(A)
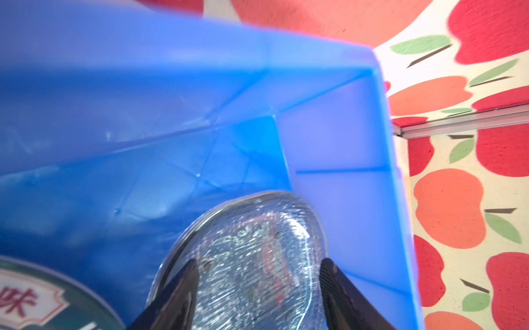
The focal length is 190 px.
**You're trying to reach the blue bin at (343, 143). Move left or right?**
right

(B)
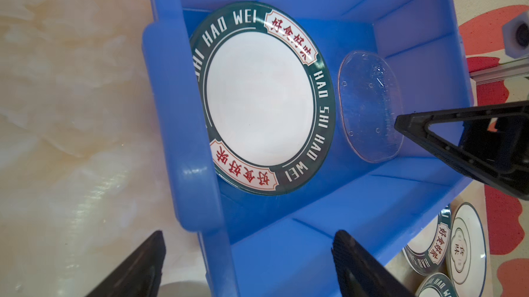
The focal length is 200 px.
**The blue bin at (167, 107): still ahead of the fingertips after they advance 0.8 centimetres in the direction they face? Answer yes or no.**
yes

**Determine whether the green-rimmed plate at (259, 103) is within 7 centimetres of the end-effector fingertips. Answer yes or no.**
no

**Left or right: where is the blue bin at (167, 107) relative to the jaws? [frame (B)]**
left

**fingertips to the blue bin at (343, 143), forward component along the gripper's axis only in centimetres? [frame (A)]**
7.4 centimetres

